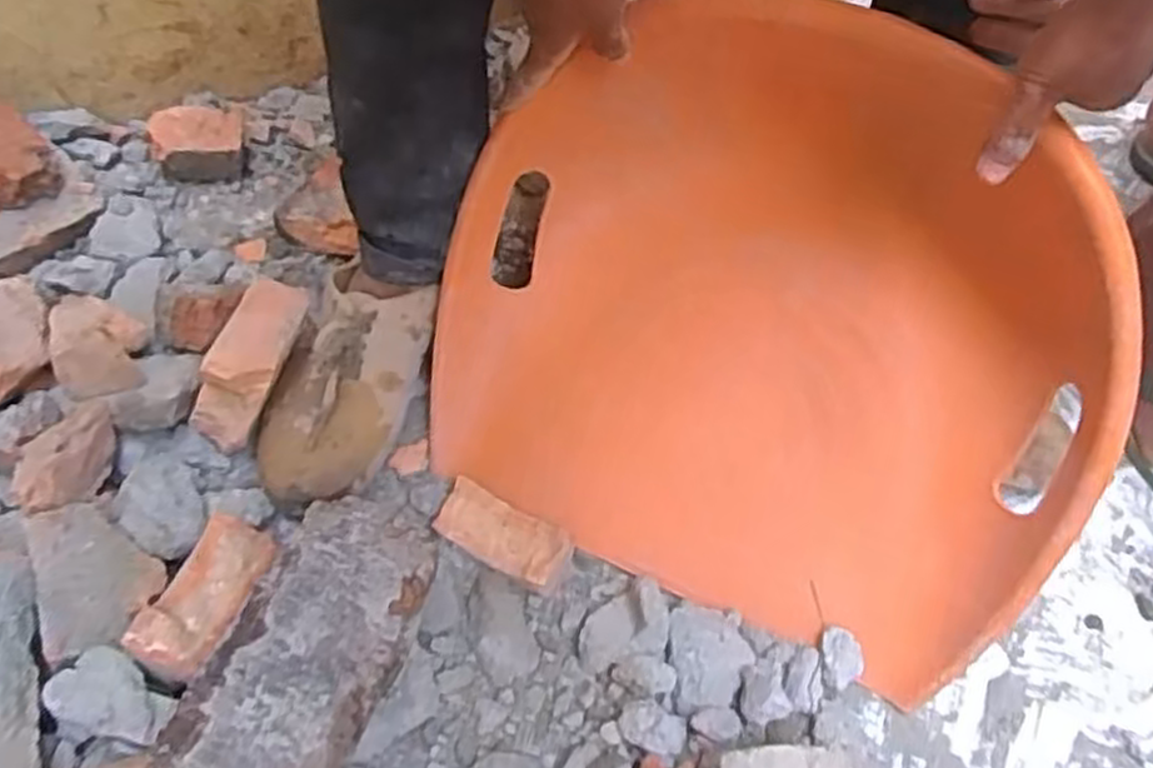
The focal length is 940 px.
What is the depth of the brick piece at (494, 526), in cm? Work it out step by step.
Endpoints: (443, 503), (564, 569)
Physical span ≈ 9.2 cm
Span in pixels = sqrt((564 - 443)^2 + (569 - 503)^2) = 138 px
Depth = focal length * physical span / span in pixels = 940 * 9.2 / 138 = 62.7 cm
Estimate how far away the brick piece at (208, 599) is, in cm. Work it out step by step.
Endpoints: (253, 526), (146, 670)
Physical span ≈ 10.0 cm
Span in pixels = sqrt((253 - 146)^2 + (670 - 526)^2) = 179 px
Depth = focal length * physical span / span in pixels = 940 * 10.0 / 179 = 52.5 cm
